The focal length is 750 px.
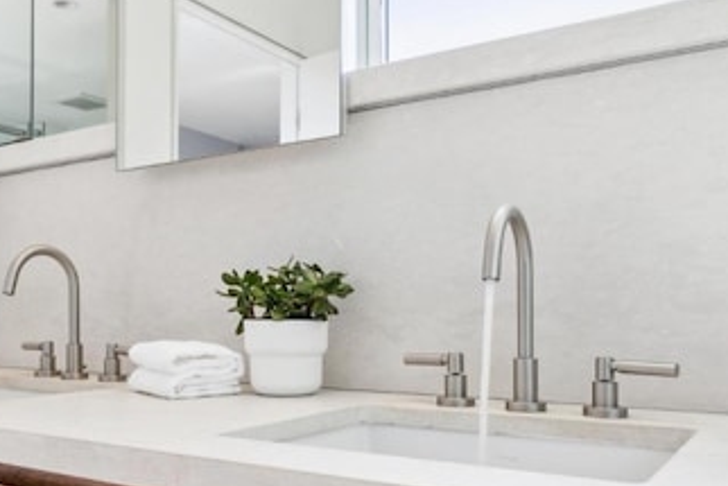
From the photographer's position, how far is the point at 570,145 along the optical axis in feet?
3.79

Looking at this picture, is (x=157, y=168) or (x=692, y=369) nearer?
(x=692, y=369)

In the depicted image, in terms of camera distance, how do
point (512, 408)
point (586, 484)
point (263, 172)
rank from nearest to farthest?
point (586, 484)
point (512, 408)
point (263, 172)

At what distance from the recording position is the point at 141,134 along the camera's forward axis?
5.27 feet

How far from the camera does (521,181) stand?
1.19 meters

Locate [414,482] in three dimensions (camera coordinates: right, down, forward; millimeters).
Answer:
(39, 183, 560)

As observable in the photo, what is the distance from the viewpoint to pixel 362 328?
1303 mm

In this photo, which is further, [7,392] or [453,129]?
[7,392]

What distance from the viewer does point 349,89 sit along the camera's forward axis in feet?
4.38

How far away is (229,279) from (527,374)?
510 millimetres

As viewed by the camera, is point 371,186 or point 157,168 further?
point 157,168

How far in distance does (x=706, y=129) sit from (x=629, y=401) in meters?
0.39

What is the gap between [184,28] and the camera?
1.55 m

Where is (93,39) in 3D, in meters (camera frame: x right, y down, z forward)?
(-0.63, -0.47, 1.78)

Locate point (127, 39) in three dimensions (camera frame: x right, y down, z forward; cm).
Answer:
(-52, -44, 168)

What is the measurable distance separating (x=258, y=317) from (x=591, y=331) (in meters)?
0.52

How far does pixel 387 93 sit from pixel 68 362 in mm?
846

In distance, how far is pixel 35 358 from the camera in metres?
1.77

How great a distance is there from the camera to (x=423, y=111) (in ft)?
4.20

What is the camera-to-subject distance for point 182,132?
153 centimetres

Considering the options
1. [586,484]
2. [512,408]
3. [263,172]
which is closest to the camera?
[586,484]

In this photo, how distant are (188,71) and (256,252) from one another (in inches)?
15.7

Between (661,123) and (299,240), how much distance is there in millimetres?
629
